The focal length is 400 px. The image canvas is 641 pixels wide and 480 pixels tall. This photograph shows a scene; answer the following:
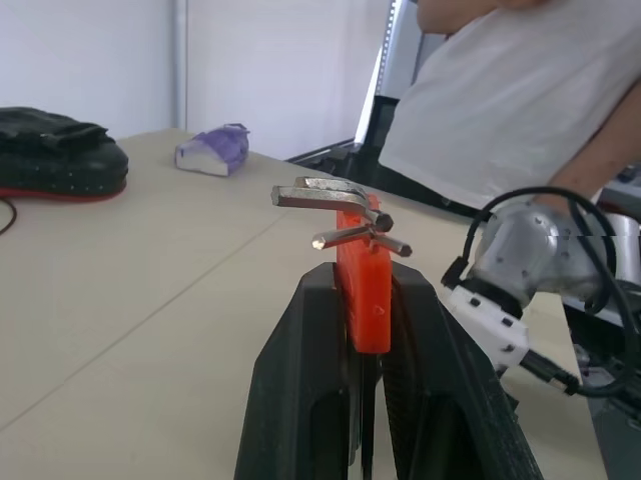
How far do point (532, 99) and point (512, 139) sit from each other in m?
0.068

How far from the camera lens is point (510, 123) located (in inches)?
25.26

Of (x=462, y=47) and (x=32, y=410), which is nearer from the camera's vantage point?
(x=32, y=410)

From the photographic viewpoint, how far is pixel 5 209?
18.17 inches

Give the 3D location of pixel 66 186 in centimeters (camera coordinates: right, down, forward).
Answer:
(-31.3, -6.8, 48.1)

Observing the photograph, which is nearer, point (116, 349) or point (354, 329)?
point (354, 329)

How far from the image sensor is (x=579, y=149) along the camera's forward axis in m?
0.612

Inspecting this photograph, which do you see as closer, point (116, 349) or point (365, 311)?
point (365, 311)

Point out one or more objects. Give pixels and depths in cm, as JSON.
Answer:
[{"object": "hex key holder", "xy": [363, 291], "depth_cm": 6.8}]

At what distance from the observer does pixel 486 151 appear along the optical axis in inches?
26.92

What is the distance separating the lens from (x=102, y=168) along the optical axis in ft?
1.654

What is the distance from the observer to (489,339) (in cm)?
23.9

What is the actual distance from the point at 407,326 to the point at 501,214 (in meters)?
0.262

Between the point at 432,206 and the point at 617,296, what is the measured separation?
0.540 m

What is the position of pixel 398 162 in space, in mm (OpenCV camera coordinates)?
(155, -158, 787)

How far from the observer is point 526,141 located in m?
0.640

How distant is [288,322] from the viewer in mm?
70

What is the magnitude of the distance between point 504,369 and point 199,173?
1.948ft
